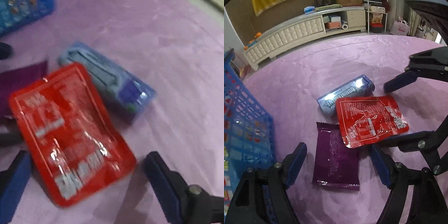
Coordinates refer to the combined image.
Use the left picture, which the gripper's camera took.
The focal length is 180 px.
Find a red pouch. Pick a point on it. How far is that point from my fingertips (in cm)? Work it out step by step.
Where the fingertips would meet: at (89, 155), depth: about 12.9 cm
Red pouch: at (73, 132), depth: about 12.3 cm
Ahead = object depth - fingertip depth = 12.3 - 12.9 = -0.6 cm
Right of the fingertips: about -1.1 cm
Down from the fingertips: about -1.8 cm
Distance = sqrt(ahead^2 + right^2 + down^2) = sqrt((-0.6)^2 + (-1.1)^2 + (-1.8)^2) = 2.2 cm
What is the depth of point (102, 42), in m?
0.182
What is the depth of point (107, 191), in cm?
11.7
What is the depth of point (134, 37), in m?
0.185
